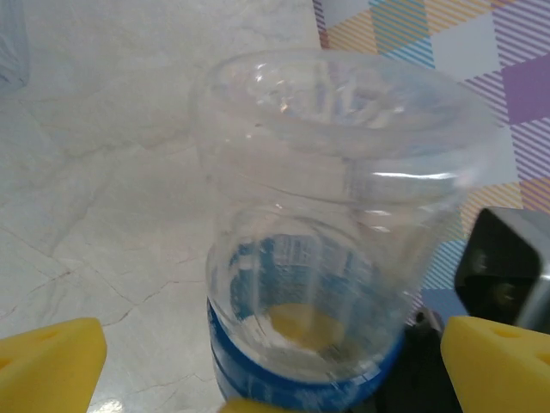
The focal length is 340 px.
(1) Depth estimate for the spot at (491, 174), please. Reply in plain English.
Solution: About 0.541 m from the camera.
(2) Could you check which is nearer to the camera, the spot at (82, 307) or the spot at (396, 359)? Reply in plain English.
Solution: The spot at (396, 359) is closer.
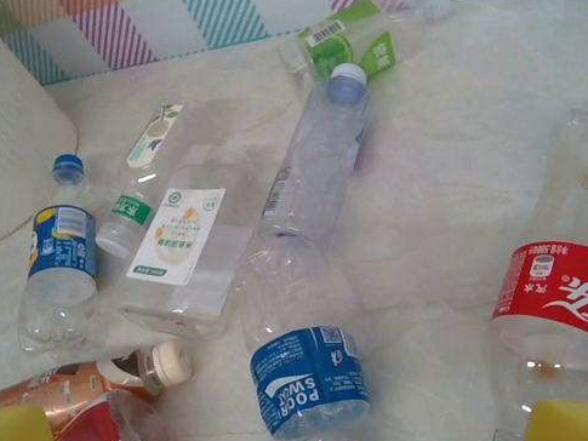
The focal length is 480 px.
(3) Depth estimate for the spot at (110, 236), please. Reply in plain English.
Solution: About 0.410 m from the camera.
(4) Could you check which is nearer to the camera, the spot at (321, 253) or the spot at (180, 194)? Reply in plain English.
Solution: The spot at (321, 253) is closer.
